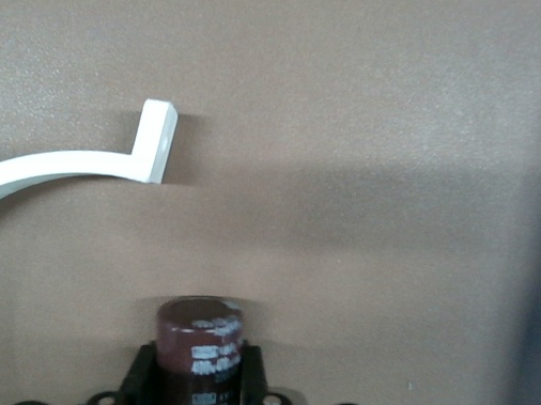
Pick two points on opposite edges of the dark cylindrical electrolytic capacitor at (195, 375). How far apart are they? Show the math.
Physical size ≈ 2.6 cm
Edges: (160, 375), (238, 375)
Size in pixels = 238 − 160 = 78 px
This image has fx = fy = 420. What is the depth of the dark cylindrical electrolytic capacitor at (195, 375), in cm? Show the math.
Distance from the camera = focal length × physical size ÷ size in pixels = 420 × 2.6 ÷ 78 = 14.0 cm
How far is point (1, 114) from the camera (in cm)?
14.5
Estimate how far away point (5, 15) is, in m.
0.140
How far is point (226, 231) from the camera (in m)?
0.153
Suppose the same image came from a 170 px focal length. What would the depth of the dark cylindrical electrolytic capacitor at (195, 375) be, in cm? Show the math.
Distance from the camera = focal length × physical size ÷ size in pixels = 170 × 2.6 ÷ 78 = 5.7 cm
